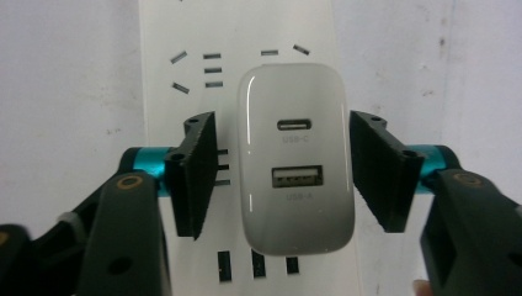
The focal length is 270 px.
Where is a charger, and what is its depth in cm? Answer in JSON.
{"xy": [294, 153], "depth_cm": 7.6}
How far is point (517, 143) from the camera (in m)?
0.153
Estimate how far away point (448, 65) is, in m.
0.154
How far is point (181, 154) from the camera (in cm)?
7.3
